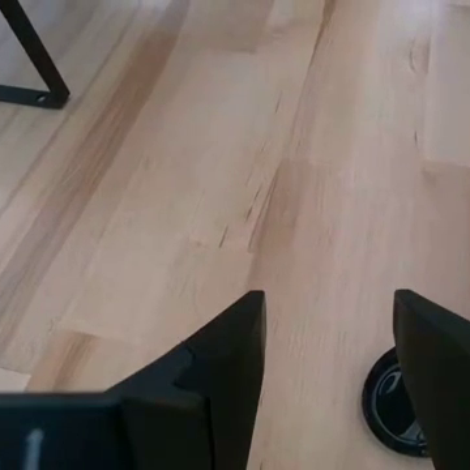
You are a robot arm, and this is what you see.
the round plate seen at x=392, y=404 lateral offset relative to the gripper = right by 36 mm
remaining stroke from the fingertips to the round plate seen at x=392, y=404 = 64 mm
